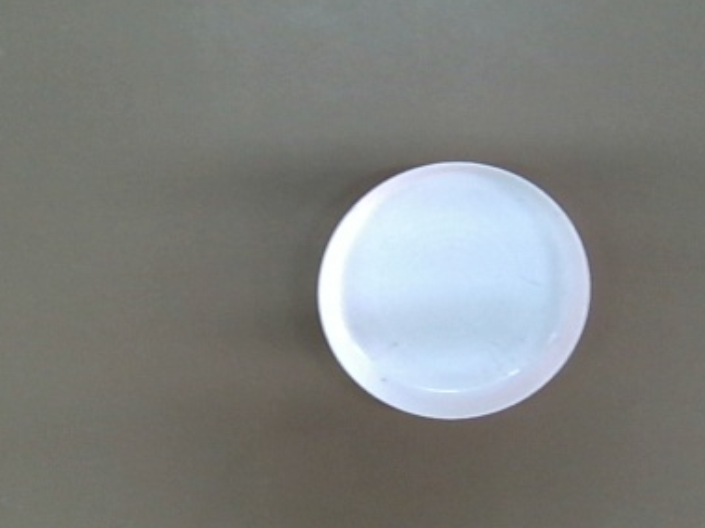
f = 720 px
The pink plate located at [456, 292] and the point at [114, 64] sit about 278 mm from each other.
The z-distance from the camera to the pink plate located at [456, 292] is 509 mm.
The camera's distance to the point at [49, 26] comes out to 483 mm.
The z-distance from the camera to the point at [6, 514] is 583 mm.
As far as I can tell, the point at [214, 131] is 494 mm from the camera.
Seen from the camera, the point at [451, 238] lies at a depth of 499 mm.
